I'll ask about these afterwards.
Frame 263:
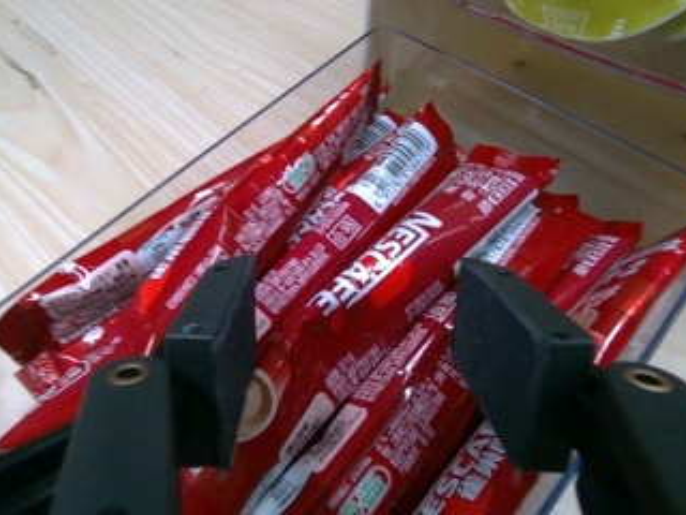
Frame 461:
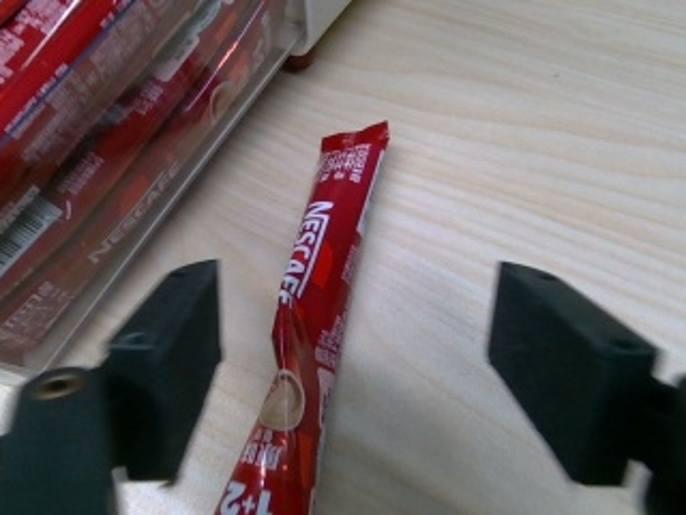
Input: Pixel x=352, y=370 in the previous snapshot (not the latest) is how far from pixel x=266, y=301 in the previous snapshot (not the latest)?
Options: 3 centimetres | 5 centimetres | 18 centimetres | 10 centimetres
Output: 3 centimetres
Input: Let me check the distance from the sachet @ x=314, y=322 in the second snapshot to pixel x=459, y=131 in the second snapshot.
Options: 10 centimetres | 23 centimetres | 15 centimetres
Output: 10 centimetres
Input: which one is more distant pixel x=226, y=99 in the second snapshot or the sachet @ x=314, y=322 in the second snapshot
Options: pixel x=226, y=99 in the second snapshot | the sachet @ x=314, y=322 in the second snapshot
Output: pixel x=226, y=99 in the second snapshot
